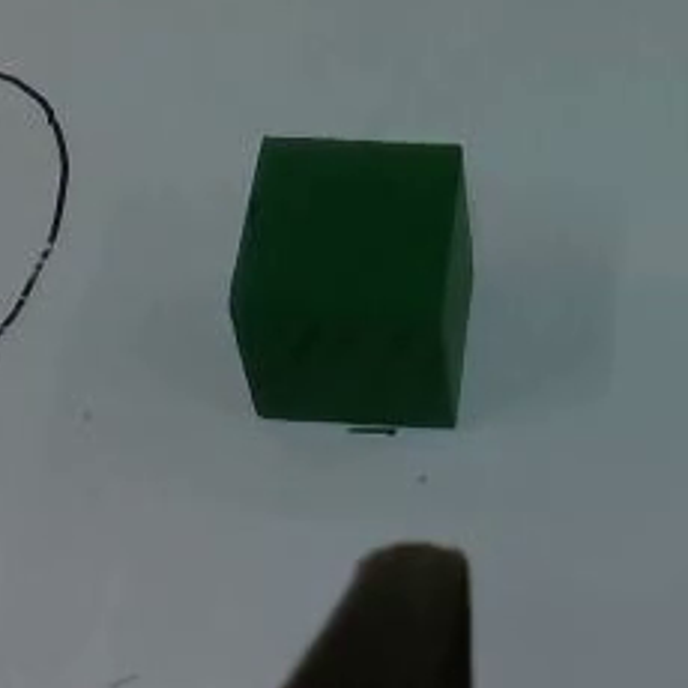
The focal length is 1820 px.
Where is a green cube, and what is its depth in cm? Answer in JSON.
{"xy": [351, 282], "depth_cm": 39.8}
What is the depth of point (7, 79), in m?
0.51
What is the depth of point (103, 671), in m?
0.40
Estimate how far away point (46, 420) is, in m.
0.44
